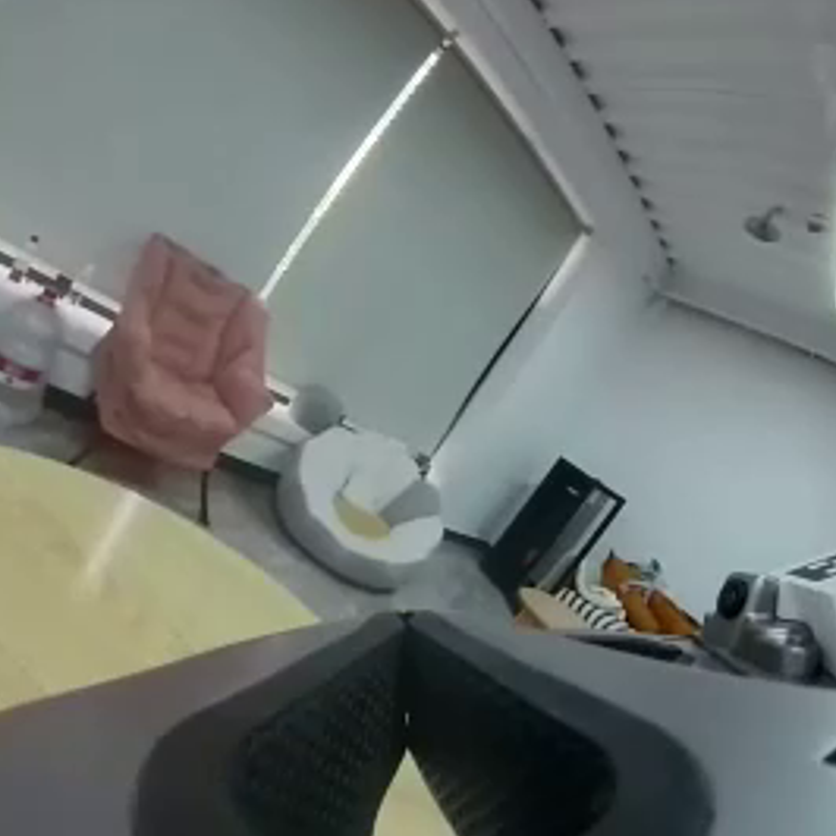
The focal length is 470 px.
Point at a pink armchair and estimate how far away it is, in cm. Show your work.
Position in the image: (180, 369)
Edges: (105, 337), (255, 418)
Size in pixels = sqrt((255 - 105)**2 + (418 - 337)**2) = 170 px
Actual size ~ 59.7 cm
Depth = focal length * actual size / size in pixels = 470 * 59.7 / 170 = 165.1 cm
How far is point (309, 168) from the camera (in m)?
2.082
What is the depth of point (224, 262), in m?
2.038
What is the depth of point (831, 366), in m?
2.702
